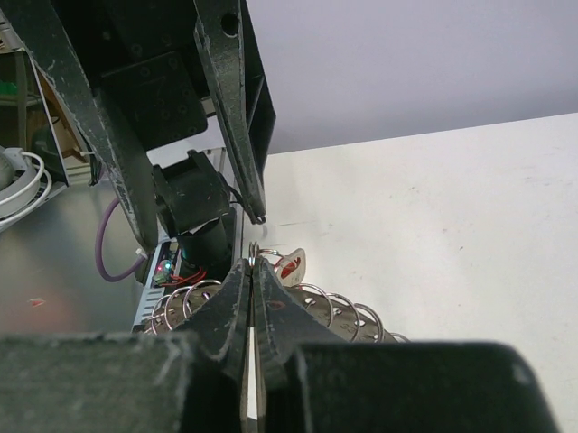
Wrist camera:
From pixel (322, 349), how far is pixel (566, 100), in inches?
36.5 in
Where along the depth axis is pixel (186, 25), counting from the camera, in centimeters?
18.1 cm
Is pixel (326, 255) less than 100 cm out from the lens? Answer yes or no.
yes
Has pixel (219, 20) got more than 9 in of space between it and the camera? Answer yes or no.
no
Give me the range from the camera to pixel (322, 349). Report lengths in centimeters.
3.3 cm
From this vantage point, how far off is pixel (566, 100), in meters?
0.770 m
